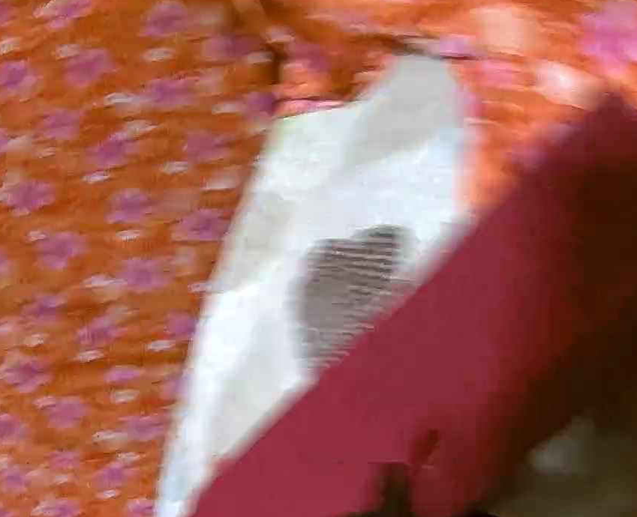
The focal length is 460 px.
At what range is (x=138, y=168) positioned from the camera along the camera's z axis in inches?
13.40

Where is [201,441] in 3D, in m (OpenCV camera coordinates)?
(-0.085, 0.121, 0.296)

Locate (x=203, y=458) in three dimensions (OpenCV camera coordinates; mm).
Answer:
(-82, 129, 285)

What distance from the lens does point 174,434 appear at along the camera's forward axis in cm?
37.3

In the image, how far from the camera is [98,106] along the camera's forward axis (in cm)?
31.4

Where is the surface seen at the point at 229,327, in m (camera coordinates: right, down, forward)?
(-0.061, 0.045, 0.312)

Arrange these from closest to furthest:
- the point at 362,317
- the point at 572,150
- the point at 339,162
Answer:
the point at 572,150 < the point at 362,317 < the point at 339,162

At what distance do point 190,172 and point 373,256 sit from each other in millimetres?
217

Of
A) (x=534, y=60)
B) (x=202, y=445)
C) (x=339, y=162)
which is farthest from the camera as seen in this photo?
(x=202, y=445)

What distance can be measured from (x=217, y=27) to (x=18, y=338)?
28.6 centimetres

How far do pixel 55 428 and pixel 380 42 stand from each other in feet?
1.296

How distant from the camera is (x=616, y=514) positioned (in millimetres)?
75

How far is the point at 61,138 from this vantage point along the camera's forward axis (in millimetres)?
311

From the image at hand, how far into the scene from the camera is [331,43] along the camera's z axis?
0.278 m

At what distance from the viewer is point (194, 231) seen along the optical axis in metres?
0.369

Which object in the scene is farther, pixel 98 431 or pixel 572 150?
pixel 98 431

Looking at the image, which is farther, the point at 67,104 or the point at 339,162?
the point at 67,104

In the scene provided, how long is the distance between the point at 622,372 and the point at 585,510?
34mm

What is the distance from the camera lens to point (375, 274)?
18.6cm

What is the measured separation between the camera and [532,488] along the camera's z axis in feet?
0.313

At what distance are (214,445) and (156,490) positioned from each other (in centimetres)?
18.9

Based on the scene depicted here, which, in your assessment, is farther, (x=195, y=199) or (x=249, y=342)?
(x=195, y=199)

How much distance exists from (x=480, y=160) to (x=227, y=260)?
9.85 inches
